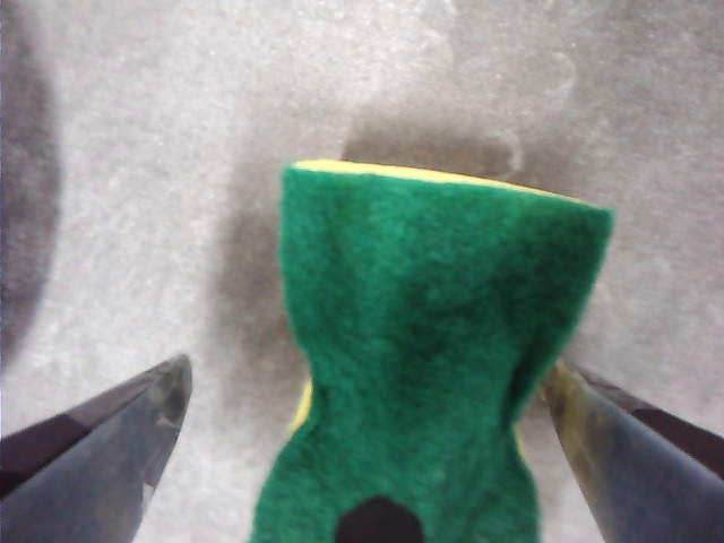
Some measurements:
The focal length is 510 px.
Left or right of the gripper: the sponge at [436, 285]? right
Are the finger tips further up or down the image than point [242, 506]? up
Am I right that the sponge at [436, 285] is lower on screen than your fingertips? no
